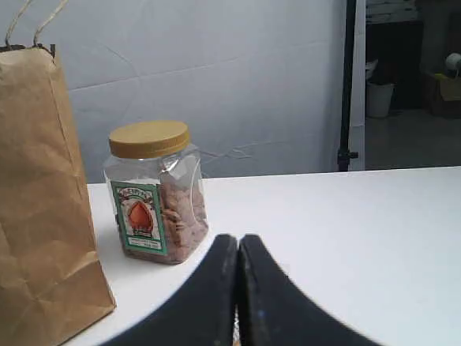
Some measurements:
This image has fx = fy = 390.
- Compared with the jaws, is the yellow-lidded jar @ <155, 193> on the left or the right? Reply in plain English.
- With respect to the fingers, the yellow-lidded jar @ <155, 193> is located on the left.
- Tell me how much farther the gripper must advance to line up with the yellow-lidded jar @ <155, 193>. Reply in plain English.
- The fingertips would draw even with the yellow-lidded jar @ <155, 193> after a forward move of 329 mm.
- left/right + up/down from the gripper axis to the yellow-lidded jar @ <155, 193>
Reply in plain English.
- The in-plane displacement from the gripper axis to the yellow-lidded jar @ <155, 193> amounts to 90 mm to the left and 110 mm down.
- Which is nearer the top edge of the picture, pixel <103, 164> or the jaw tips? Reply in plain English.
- Pixel <103, 164> is nearer the top of the picture than the jaw tips.
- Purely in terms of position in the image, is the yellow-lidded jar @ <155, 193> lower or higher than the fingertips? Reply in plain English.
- In the image, the yellow-lidded jar @ <155, 193> appears higher than the fingertips.
